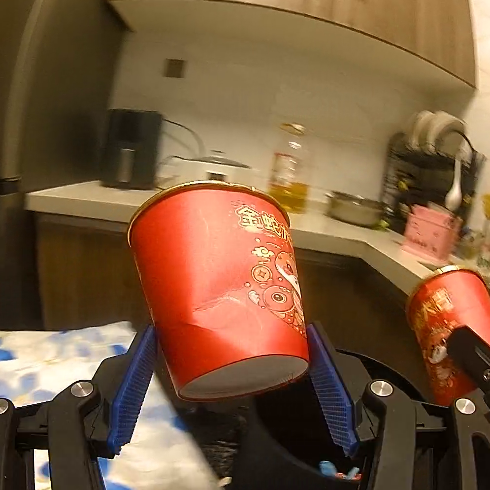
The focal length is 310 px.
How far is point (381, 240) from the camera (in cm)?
88.3
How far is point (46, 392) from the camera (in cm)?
30.9
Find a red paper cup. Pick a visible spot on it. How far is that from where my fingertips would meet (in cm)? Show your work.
Where the fingertips would meet: pixel (230, 335), depth ≈ 13.1 cm
Red paper cup: pixel (212, 247), depth ≈ 11.2 cm
Ahead = object depth − fingertip depth = 11.2 − 13.1 = -1.9 cm
Right of the fingertips ≈ -0.6 cm
Down from the fingertips ≈ -3.8 cm
Distance = √(ahead² + right² + down²) = √((-1.9)² + (-0.6)² + (-3.8)²) = 4.3 cm
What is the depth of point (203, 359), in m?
0.096
